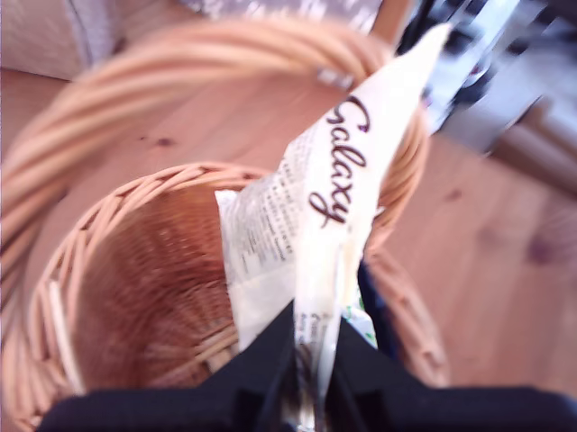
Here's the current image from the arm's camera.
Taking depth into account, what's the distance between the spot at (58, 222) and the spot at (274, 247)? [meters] Straight line: 0.283 meters.
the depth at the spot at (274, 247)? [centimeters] 14.0 centimeters.
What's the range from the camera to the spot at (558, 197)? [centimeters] That's 44.9 centimeters.
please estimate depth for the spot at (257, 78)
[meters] I'd estimate 0.492 meters.
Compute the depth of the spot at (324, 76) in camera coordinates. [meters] The camera is 0.508 meters from the spot at (324, 76).
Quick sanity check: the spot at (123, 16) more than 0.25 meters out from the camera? Yes
